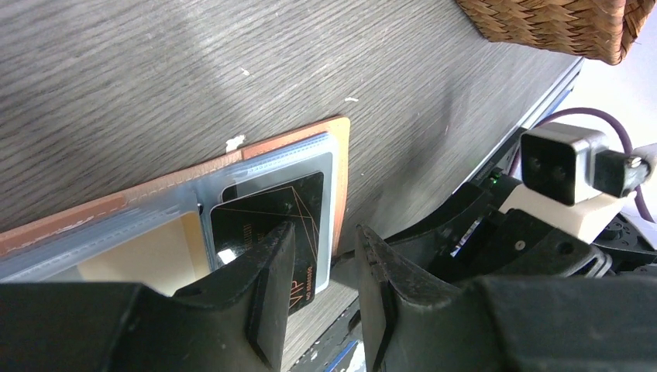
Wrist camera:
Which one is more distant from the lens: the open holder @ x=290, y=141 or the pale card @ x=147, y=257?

open holder

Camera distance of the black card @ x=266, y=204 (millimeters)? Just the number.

140

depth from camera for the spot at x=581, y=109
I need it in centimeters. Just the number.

38.3

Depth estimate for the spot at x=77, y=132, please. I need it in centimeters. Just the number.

8.8

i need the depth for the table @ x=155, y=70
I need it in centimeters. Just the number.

9.5

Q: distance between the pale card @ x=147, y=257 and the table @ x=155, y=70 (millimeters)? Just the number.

61

